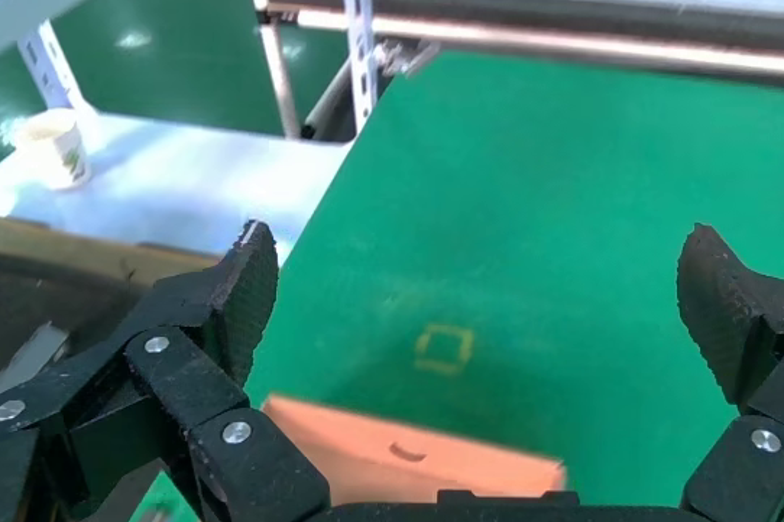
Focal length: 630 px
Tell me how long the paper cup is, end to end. 0.098 meters
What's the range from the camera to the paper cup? 0.746 meters
